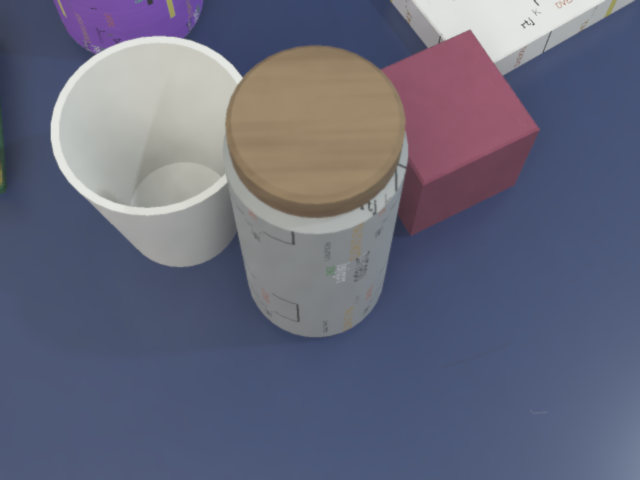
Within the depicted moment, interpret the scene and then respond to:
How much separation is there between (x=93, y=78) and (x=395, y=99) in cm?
14.1

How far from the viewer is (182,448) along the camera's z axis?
39.7 centimetres

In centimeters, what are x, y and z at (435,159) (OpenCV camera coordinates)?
(4.8, -3.4, 38.6)

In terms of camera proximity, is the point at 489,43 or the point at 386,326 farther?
the point at 489,43

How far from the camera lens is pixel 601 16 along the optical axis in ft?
1.562

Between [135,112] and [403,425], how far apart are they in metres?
0.179

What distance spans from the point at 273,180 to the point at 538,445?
190mm

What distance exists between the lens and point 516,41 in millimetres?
451

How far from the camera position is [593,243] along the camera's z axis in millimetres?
433

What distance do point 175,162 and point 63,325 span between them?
0.304 ft

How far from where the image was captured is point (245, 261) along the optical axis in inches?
14.74

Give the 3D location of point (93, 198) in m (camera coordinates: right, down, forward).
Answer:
(-0.085, -0.016, 0.346)

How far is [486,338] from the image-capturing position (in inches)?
16.38

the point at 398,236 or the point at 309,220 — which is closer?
the point at 309,220

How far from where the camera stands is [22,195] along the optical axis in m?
0.442

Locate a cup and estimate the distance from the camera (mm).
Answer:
[152,145], 427 mm

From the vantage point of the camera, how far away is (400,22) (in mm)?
479

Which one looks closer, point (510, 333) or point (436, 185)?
point (436, 185)
